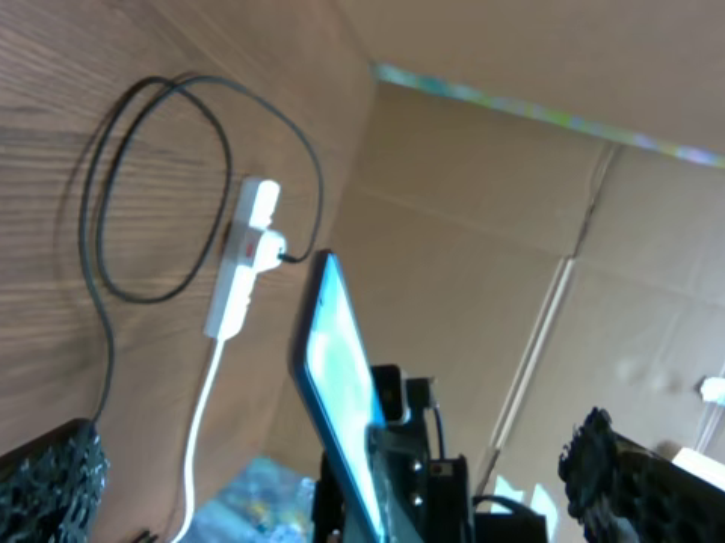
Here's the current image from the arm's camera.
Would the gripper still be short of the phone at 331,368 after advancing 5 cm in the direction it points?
Yes.
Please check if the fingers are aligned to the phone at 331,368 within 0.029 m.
No.
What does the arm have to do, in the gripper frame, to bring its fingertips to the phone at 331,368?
0.5 cm to the left, 5.3 cm down, 9.4 cm forward.
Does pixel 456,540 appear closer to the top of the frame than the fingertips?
No.
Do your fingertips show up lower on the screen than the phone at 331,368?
Yes.
